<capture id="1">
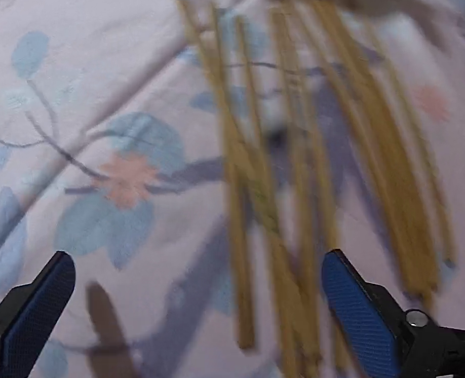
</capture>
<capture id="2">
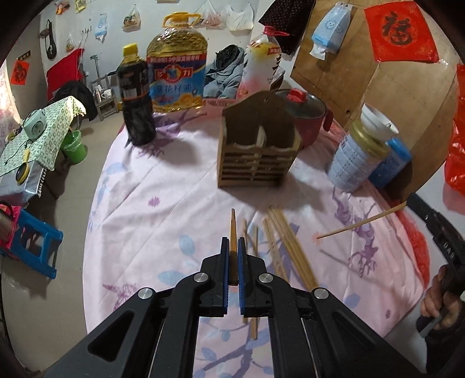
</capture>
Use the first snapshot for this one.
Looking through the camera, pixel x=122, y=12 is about 165 millimeters away.
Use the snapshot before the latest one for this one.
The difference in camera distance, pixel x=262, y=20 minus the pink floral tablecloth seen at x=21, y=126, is 44 millimeters.
